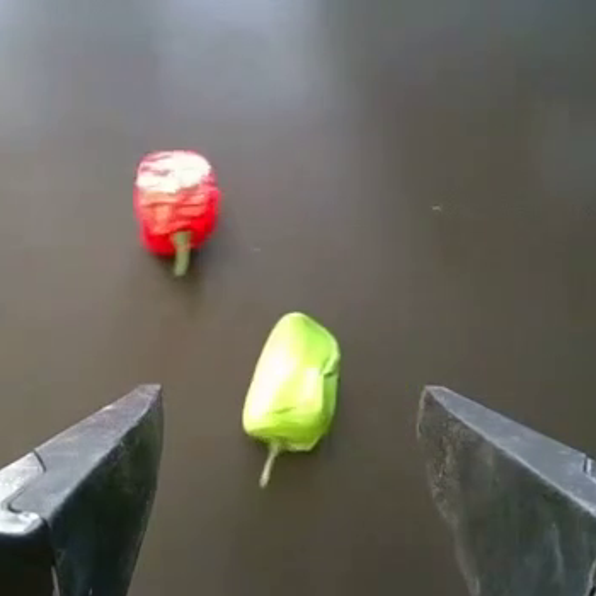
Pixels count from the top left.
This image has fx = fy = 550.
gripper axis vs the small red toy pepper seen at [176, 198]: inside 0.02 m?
No.

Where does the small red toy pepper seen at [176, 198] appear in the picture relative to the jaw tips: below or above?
Above.

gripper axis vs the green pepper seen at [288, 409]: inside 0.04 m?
Yes.

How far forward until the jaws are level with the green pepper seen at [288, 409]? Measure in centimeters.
3.6 cm.

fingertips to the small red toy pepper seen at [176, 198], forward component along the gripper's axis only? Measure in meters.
0.076 m.

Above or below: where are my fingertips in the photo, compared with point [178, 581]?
Above.

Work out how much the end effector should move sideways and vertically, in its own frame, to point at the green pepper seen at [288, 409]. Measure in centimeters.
Right: 0.1 cm / down: 2.1 cm.

